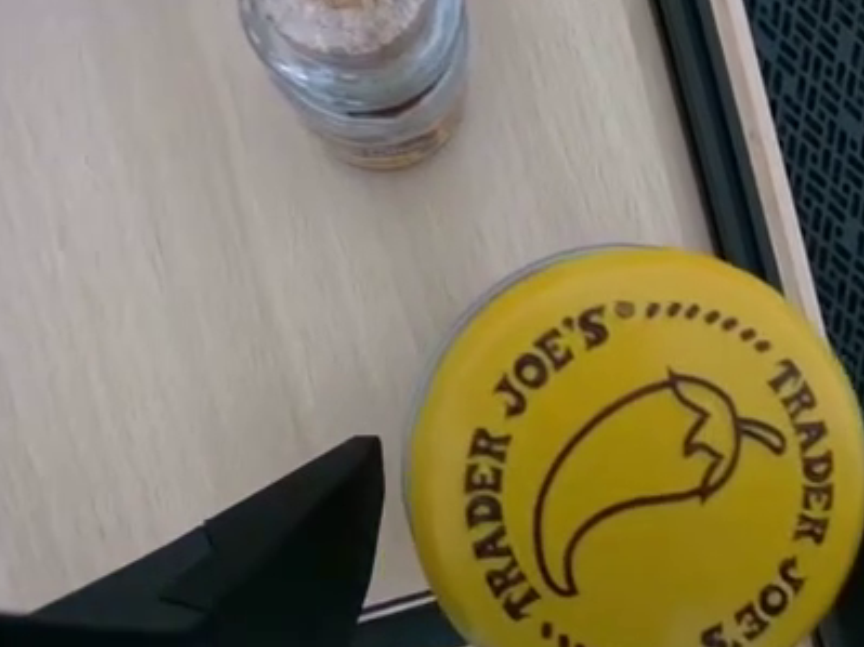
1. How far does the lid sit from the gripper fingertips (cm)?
~4.0cm
